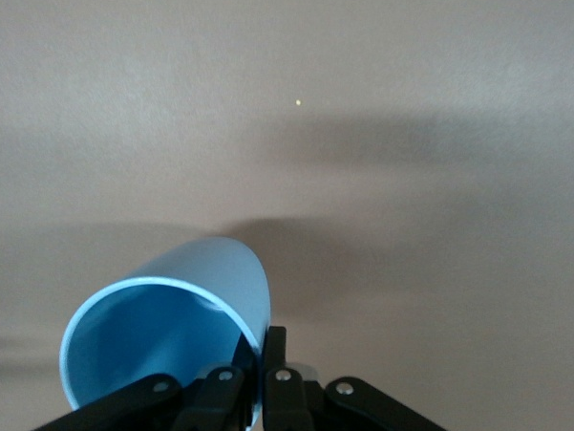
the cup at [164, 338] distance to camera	0.193 m
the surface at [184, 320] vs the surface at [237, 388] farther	The surface at [184, 320]
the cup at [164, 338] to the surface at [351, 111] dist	0.170 m
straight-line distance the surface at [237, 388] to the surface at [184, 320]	0.110 m
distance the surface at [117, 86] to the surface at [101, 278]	0.126 m
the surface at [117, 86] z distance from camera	0.221 m
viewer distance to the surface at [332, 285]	0.256 m
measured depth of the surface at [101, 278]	0.250 m
